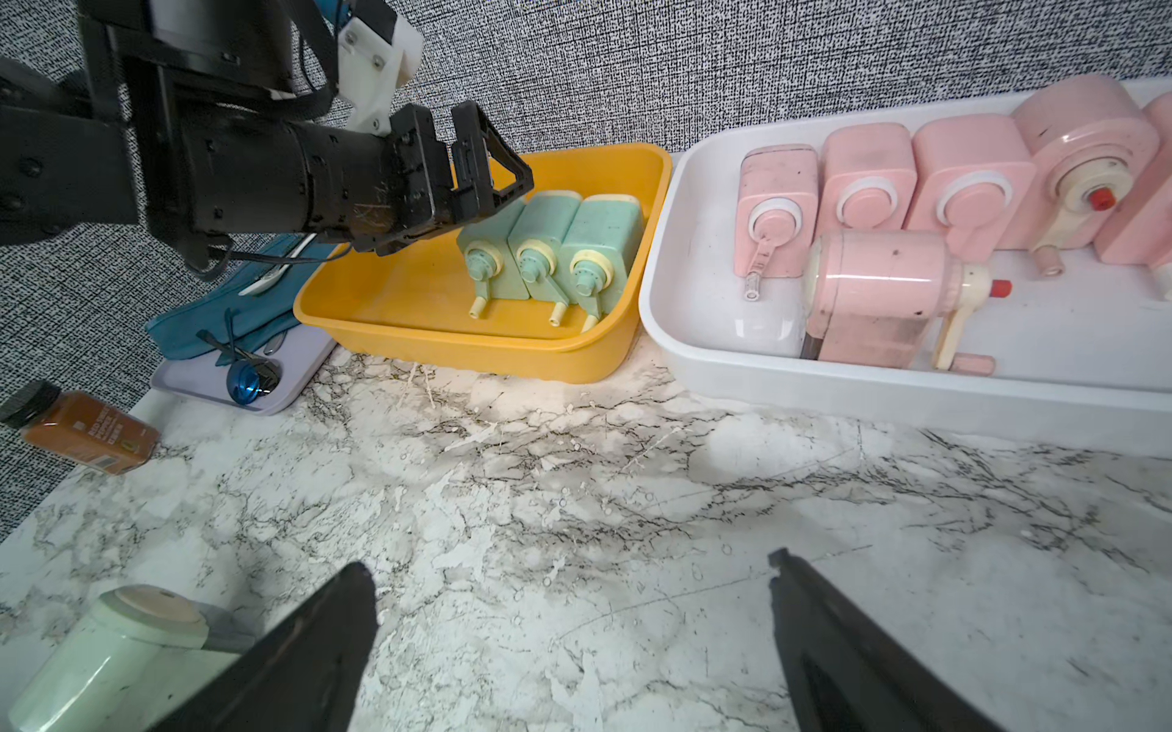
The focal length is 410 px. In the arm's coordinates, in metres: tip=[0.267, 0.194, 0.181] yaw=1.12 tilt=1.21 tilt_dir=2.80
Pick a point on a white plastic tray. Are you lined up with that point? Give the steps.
White plastic tray: pixel (1039, 329)
Going straight down, the gripper lands at: (663, 681)
Gap right in the picture: about 0.267 m
Gap up in the picture: about 0.167 m
Picture right, in the arm's axes = (cos(yaw), sin(yaw)) = (cos(1.12), sin(1.12)) = (0.436, 0.900)
Picture up, in the arm's axes = (-sin(yaw), cos(yaw)) = (-0.900, 0.436)
Move = gap right * picture right + gap up * picture up = 0.267 * (0.436, 0.900) + 0.167 * (-0.900, 0.436) = (-0.034, 0.313) m
Target = tip + move = (0.267, 0.194) + (-0.034, 0.313) = (0.233, 0.507) m
Distance to move = sqrt((-0.034)^2 + 0.313^2) = 0.315 m
Lined up (within 0.02 m)? 0.315 >= 0.02, so no
